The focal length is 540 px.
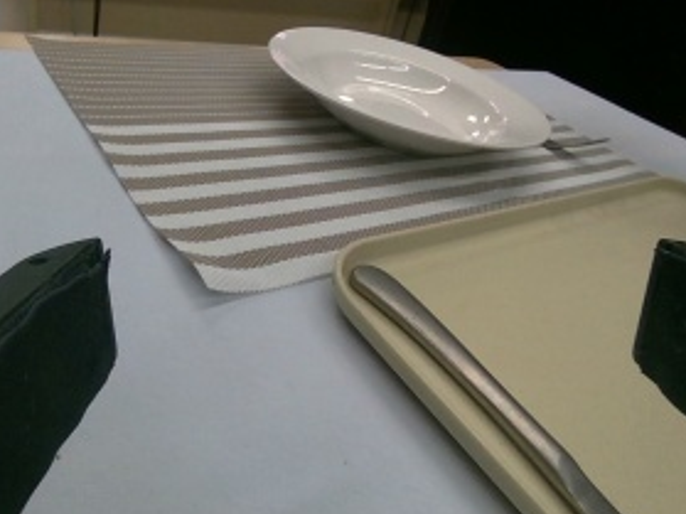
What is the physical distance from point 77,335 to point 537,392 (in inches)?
7.12

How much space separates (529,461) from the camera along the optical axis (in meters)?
0.178

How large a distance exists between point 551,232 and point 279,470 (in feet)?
0.773

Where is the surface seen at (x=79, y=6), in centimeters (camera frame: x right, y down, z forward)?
(-65.7, -62.7, 128.4)

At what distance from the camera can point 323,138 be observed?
35.5 cm

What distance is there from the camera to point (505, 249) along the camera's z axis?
29.4 centimetres

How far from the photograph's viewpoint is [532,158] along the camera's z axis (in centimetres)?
43.6

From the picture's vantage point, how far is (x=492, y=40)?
152.2cm

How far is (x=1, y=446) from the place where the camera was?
60mm

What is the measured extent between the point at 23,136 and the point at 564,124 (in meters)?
0.481

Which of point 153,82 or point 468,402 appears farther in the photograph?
point 153,82

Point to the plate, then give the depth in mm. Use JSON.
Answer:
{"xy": [411, 89], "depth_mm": 459}

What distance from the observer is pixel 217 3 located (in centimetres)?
151.5

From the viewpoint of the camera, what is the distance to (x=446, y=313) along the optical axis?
0.770 feet

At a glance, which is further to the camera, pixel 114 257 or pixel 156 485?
pixel 114 257

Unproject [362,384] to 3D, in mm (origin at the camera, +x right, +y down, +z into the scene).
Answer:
(7, 45, 191)

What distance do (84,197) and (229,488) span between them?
0.151 metres

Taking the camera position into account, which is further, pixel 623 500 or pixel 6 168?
pixel 6 168
